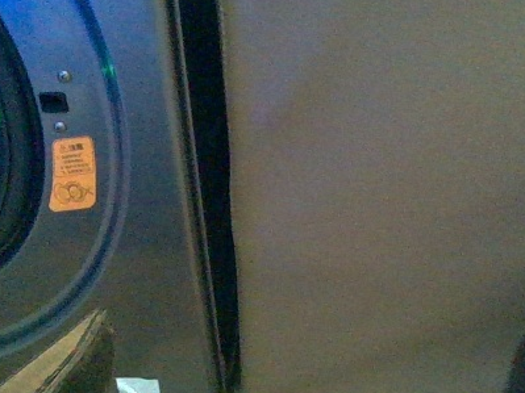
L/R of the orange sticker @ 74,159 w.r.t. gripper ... left
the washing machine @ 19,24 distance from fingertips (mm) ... 330
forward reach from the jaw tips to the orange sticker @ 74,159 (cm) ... 28.2
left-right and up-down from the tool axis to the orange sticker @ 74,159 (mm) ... 162 to the left and 104 down
